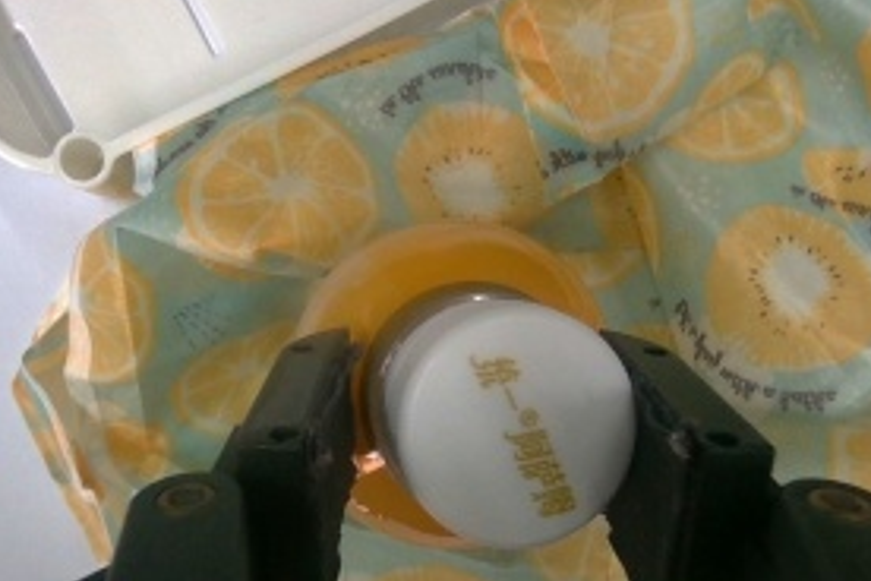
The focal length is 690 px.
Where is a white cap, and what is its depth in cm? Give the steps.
Position in the image: (509, 412)
Opposite edges: (383, 424), (632, 424)
Size in pixels = 632 - 383 = 249 px
Real size: about 3.2 cm
Distance from the camera = focal length * real size / size in pixels = 690 * 3.2 / 249 = 8.9 cm
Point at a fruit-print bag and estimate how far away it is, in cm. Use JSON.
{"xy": [755, 143], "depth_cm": 19.7}
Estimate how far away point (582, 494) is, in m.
0.087
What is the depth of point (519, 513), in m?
0.086
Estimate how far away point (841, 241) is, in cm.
18.4
